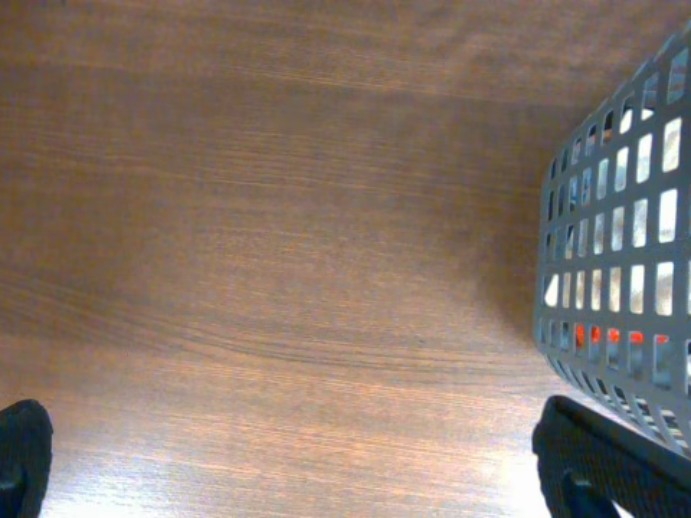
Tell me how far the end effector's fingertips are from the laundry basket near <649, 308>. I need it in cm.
Roughly 20.4 centimetres.
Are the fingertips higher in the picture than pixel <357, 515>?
Yes.
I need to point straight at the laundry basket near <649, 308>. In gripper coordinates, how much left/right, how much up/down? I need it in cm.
16.2 centimetres to the right, 4.5 centimetres down.
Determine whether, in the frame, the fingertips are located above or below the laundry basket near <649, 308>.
Below.
